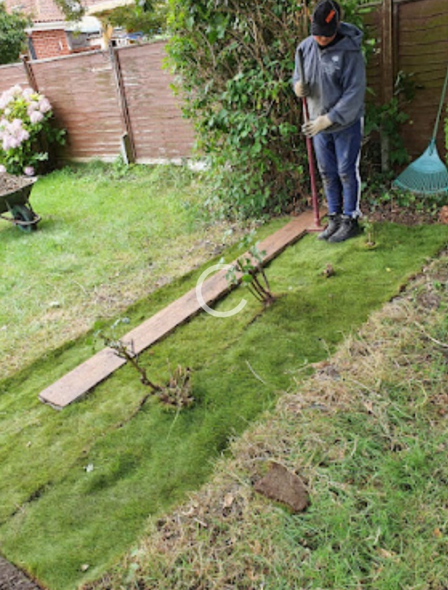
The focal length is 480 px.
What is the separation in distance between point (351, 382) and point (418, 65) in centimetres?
362

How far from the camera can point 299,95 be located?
151 inches

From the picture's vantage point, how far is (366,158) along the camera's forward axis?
5045 millimetres

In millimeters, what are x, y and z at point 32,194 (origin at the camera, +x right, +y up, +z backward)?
(-3078, 1624, -7700)

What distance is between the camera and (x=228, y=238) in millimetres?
4728

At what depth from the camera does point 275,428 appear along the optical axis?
7.56 ft

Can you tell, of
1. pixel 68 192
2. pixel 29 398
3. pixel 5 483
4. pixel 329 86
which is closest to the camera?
pixel 5 483

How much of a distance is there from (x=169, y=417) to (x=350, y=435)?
3.10 ft

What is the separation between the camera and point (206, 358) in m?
2.97

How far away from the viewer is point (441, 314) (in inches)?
112

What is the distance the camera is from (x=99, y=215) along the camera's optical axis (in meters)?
6.09

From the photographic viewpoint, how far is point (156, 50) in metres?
6.75

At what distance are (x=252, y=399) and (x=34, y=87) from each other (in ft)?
28.0

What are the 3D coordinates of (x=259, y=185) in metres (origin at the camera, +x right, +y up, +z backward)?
(0.36, 1.11, -4.89)

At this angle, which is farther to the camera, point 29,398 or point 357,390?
point 29,398

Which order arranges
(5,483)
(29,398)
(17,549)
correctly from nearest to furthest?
(17,549) < (5,483) < (29,398)

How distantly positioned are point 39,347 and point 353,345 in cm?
221

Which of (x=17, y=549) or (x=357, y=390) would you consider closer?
(x=17, y=549)

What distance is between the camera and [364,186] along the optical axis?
4382 mm

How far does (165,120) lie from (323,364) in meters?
5.58

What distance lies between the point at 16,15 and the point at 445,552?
16686 millimetres

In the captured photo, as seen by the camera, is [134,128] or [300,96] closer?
[300,96]

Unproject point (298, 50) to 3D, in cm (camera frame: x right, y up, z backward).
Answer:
(58, 192, -374)
